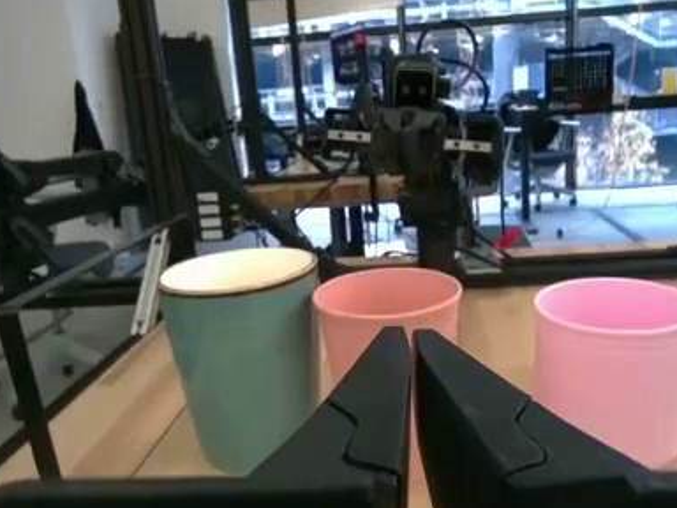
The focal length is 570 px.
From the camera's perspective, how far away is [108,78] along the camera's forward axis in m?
4.01

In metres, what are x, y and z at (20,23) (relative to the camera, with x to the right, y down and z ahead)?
(-2.078, -1.507, 3.834)

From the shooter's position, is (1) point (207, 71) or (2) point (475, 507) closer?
(2) point (475, 507)

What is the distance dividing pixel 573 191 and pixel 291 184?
3055 millimetres

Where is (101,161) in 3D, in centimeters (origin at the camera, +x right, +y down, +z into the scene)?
(-39.9, -15.7, 98.8)

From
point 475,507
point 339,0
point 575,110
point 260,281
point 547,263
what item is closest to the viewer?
point 475,507

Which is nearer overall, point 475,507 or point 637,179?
point 475,507

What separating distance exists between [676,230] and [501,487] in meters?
3.92

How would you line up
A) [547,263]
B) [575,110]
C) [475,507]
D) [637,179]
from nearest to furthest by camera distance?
[475,507] < [547,263] < [575,110] < [637,179]

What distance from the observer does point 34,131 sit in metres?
3.94

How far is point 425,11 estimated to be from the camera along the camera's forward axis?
14.217ft

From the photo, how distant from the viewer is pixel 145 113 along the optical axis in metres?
0.74

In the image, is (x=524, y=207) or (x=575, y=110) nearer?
(x=575, y=110)

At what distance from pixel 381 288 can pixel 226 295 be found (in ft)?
0.31

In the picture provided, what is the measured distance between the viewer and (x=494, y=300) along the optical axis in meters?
0.70

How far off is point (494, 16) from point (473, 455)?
465.9 centimetres

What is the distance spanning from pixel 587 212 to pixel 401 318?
13.786 feet

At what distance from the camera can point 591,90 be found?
3.77 metres

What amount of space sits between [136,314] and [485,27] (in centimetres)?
415.9

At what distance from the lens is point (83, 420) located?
0.52 metres

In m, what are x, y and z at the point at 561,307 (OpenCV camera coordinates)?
(0.134, 0.032, 0.338)

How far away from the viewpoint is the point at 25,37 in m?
3.84

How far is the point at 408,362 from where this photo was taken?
0.09 m
